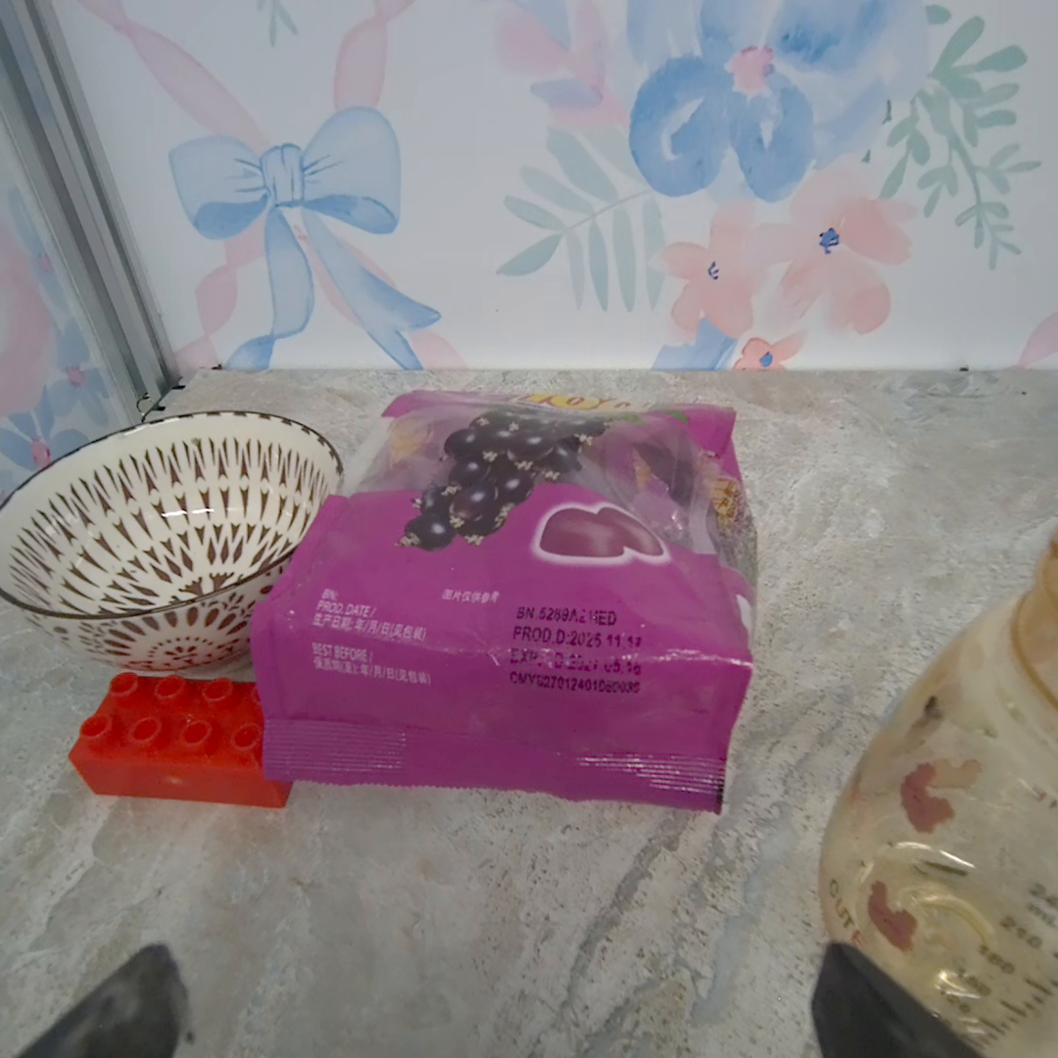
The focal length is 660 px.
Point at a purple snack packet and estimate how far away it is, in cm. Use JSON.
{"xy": [504, 614], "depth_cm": 16.8}
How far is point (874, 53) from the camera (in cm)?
34.6
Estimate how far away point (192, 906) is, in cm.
18.6
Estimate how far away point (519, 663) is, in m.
0.165
